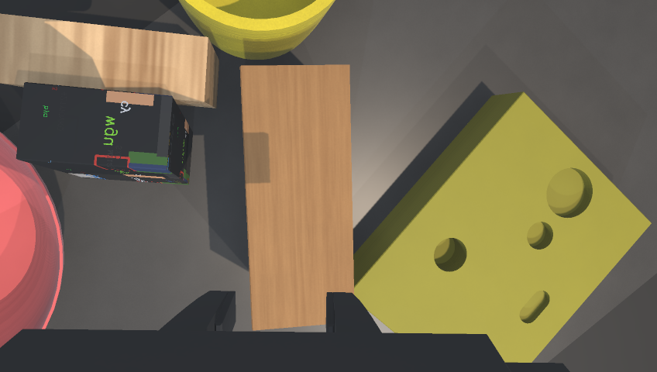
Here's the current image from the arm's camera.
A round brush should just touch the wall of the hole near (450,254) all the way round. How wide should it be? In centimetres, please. Roughly 2.2 cm
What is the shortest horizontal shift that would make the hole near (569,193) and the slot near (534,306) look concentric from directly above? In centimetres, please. Roughly 7.8 cm
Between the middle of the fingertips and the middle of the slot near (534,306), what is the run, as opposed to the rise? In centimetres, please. Roughly 18.9 cm
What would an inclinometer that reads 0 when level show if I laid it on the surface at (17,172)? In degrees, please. Roughly 53 deg
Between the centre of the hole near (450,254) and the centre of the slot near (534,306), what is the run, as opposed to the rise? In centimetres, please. Roughly 7.0 cm
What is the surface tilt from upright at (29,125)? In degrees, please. Roughly 79 deg
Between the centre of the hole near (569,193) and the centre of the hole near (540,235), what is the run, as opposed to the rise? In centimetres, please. Roughly 3.3 cm
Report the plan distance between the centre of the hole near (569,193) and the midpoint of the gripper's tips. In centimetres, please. Roughly 19.6 cm
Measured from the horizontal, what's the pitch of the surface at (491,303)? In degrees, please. Roughly 0 deg
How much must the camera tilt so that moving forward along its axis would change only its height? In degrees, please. Roughly 11 deg
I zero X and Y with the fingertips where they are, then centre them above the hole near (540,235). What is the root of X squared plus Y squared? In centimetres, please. Roughly 17.8 cm
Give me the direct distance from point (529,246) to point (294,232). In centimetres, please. Roughly 16.8 cm
